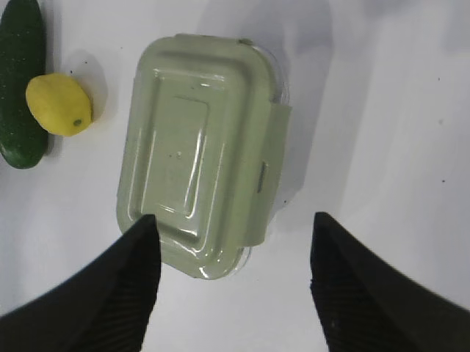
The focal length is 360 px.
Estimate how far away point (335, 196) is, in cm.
22.7
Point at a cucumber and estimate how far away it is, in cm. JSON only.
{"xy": [20, 80], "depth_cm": 34.6}
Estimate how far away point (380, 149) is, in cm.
21.3
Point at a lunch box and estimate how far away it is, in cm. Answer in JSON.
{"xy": [197, 146], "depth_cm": 20.9}
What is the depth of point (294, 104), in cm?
23.8
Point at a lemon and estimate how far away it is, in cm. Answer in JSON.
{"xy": [59, 104], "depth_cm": 30.7}
